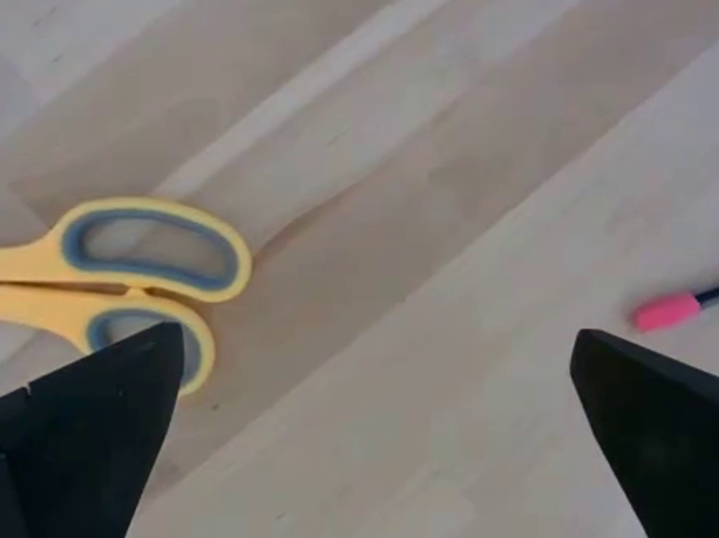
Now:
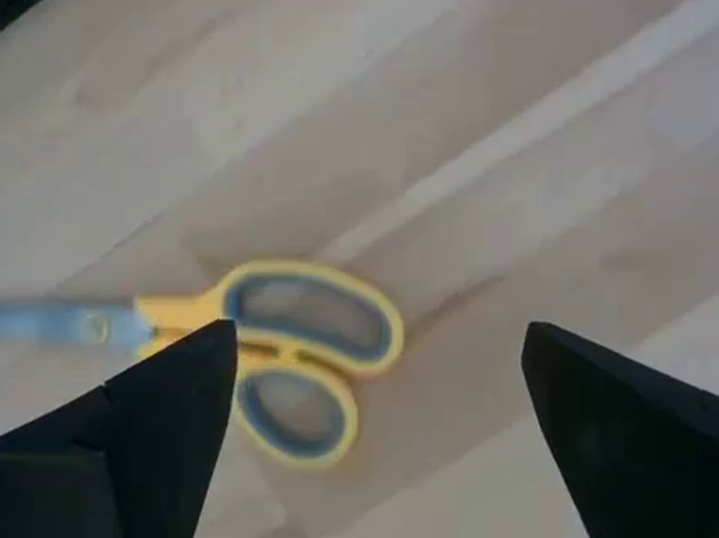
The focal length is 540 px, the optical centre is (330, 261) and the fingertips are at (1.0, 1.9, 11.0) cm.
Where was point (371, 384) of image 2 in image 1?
[223, 311]
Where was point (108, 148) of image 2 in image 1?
out of view
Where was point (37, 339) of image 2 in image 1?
out of view
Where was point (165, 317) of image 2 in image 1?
out of view
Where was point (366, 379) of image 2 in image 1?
[216, 304]
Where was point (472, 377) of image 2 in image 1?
[320, 293]
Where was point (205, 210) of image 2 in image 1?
[30, 151]
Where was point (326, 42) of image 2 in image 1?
out of view
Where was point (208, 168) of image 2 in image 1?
[28, 107]
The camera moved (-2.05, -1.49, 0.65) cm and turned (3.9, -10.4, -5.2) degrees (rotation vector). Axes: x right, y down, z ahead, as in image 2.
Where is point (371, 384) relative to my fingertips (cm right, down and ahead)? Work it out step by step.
In image 1: (223, 311)
Lens distortion: small
With the camera's turn undone = (223, 311) rotated by (-3.9, 10.4, 5.2) degrees = (316, 342)
Disparity in x = 316 - 371 = -55 px
Pixels from centre = 316 - 330 = -14 px
Depth = (focal length * move right - pixels from centre * move ahead) / disparity = (540 * (-2.05) - (-14) * 0.65) / (-55) = (-1107 - (-9.1)) / (-55) = -1097.9 / (-55) = 20.0 cm
Right of the camera = (x - centre x) * depth / focal length = (371 - 330) * 20.0 / 540 = 1.5 cm
Down from the camera = (y - centre y) * depth / focal length = (384 - 261) * 20.0 / 540 = 4.6 cm
Offset = (right, down, depth) - fingertips = (1.5, 4.6, 20.0) - (1.0, 1.9, 11.0) = (0.5, 2.7, 9.0) cm
Between the fingers? no
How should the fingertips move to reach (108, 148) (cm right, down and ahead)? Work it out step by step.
In image 1: out of view, so can't triangulate
Depth: about 21.1 cm
Right of the camera = (x - centre x) * depth / focal length = (108 - 330) * 21.1 / 540 = -8.7 cm
Down from the camera = (y - centre y) * depth / focal length = (148 - 261) * 21.1 / 540 = -4.4 cm
Offset = (right, down, depth) - fingertips = (-8.7, -4.4, 21.1) - (1.0, 1.9, 11.0) = (-9.7, -6.3, 10.1) cm
Between the fingers? no
